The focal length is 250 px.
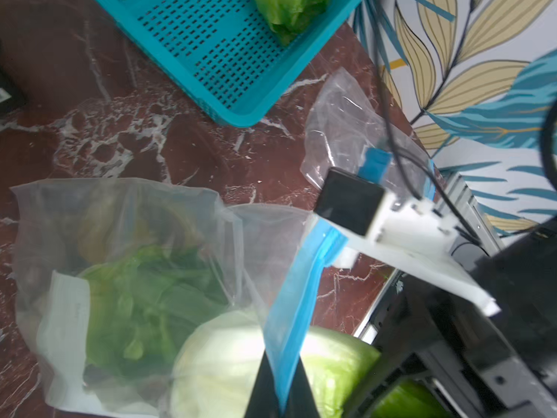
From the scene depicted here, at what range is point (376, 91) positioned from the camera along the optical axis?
0.532 metres

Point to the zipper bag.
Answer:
(50, 220)

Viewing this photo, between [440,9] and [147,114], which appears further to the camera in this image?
[440,9]

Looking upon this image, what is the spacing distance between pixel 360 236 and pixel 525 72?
0.527 metres

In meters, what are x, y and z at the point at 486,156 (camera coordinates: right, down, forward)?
(0.456, -0.109, 0.545)

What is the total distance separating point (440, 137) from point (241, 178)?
1.622ft

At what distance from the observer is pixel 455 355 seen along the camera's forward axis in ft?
0.364

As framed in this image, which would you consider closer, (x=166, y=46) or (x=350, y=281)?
(x=166, y=46)

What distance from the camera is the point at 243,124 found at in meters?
0.292

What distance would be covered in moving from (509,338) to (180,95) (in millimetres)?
414

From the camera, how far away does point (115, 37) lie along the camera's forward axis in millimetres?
343

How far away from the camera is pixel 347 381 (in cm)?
15.0

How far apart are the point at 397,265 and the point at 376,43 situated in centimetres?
59.6

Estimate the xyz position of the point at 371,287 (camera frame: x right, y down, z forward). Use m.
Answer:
(0.175, 0.137, 0.474)

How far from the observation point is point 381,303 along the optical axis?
1.571 ft

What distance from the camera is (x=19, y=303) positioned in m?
0.280

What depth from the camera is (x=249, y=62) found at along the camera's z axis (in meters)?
0.415

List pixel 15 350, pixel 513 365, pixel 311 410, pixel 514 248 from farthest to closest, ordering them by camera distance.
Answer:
1. pixel 15 350
2. pixel 514 248
3. pixel 513 365
4. pixel 311 410
